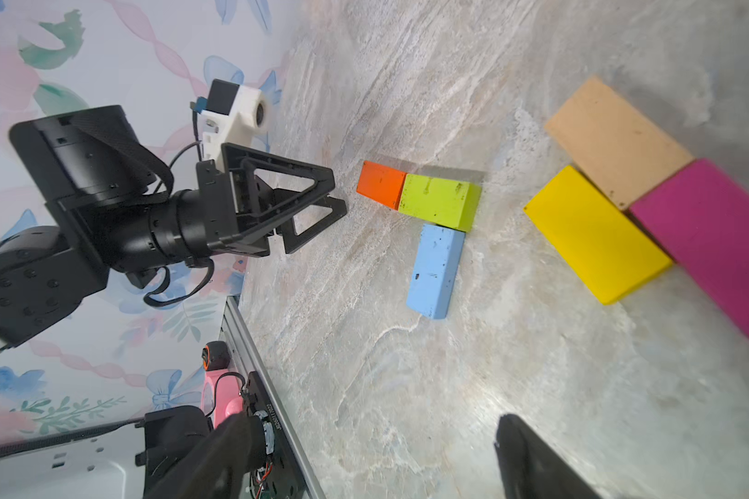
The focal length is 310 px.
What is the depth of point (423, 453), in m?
0.23
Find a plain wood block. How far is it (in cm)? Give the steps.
Pixel: (616, 141)
Endpoints: (568, 98), (660, 185)
Span in the image = √((660 - 568)² + (185 - 98)²) = 127 px
True span ≈ 5.9 cm
Depth = focal length · true span / span in the image = 310 · 5.9 / 127 = 14.4 cm
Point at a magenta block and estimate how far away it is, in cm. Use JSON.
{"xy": [737, 253], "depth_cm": 11.3}
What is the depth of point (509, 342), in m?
0.19
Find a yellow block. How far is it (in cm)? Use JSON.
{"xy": [594, 233], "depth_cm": 14.7}
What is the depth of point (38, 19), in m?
0.38
